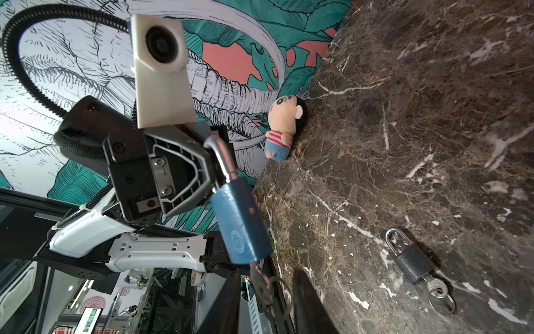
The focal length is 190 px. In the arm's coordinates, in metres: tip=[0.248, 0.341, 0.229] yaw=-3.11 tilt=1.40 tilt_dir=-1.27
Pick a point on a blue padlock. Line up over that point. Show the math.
Blue padlock: at (241, 223)
Where the gripper would land: (446, 322)
Gap right in the picture ≈ 0.015 m (as if seen from straight overhead; perspective puts the point's pixel left of the landing spot)
Gap up in the picture ≈ 0.016 m
Picture right, in the arm's axes = (cos(yaw), sin(yaw)) = (cos(-3.11), sin(-3.11)) = (-1.000, -0.032)
Picture up, in the arm's axes = (-sin(yaw), cos(yaw)) = (0.032, -1.000)
Move = gap right × picture right + gap up × picture up = 0.015 × (-1.000, -0.032) + 0.016 × (0.032, -1.000) = (-0.014, -0.016) m
Goal = tip + move = (0.248, 0.341) + (-0.014, -0.016) = (0.234, 0.325) m
Distance to move = √((-0.014)² + (-0.016)²) = 0.021 m
Already lined up (within 0.02 m)? 0.021 ≥ 0.02, so no
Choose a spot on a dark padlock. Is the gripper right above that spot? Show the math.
Dark padlock: at (410, 260)
Where the gripper would land: (446, 322)
Gap right in the picture ≈ 0.002 m
Gap up in the picture ≈ 0.052 m
Picture right, in the arm's axes = (cos(yaw), sin(yaw)) = (cos(-3.11), sin(-3.11)) = (-1.000, -0.032)
Picture up, in the arm's axes = (-sin(yaw), cos(yaw)) = (0.032, -1.000)
Move = gap right × picture right + gap up × picture up = 0.002 × (-1.000, -0.032) + 0.052 × (0.032, -1.000) = (0.000, -0.052) m
Goal = tip + move = (0.248, 0.341) + (0.000, -0.052) = (0.248, 0.289) m
Distance to move = √(0.000² + (-0.052)²) = 0.052 m
Lined up (within 0.02 m)? 0.052 ≥ 0.02, so no
